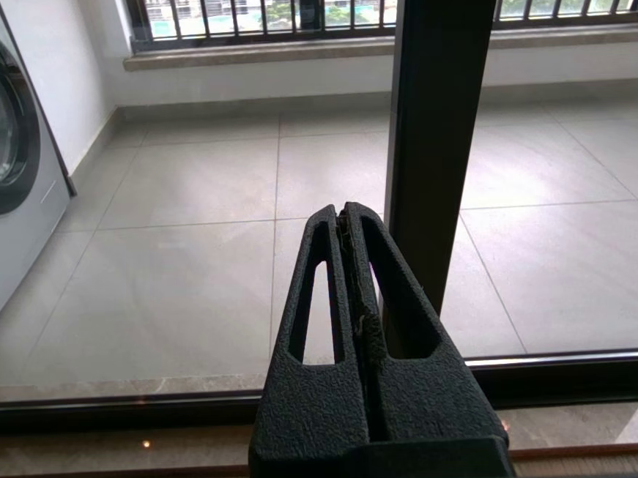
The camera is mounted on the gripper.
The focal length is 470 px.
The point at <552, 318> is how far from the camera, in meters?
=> Approximately 1.25 meters
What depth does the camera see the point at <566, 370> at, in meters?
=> Approximately 1.01 meters
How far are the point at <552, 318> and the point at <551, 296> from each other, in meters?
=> Approximately 0.08 meters
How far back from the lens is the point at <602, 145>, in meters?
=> Approximately 1.85 meters
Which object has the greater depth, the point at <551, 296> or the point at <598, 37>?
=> The point at <598, 37>
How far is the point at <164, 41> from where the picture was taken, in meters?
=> Approximately 2.10 meters
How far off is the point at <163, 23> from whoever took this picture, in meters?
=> Approximately 2.06 meters
